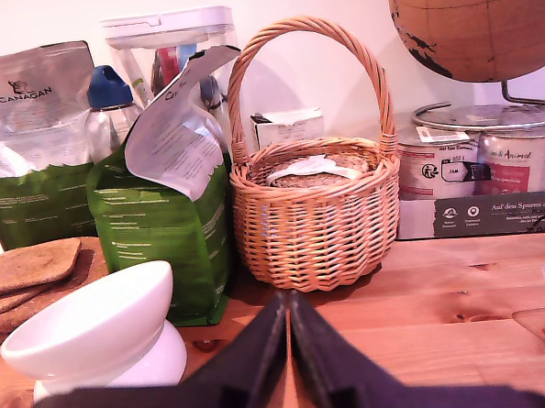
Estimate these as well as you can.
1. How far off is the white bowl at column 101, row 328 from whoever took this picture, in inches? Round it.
10 in
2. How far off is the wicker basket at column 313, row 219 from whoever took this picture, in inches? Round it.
15 in
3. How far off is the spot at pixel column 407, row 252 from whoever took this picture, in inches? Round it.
19 in
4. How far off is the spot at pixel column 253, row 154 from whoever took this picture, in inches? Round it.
21 in
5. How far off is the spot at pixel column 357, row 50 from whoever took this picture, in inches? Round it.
15 in
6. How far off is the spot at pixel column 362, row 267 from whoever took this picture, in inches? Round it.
16 in
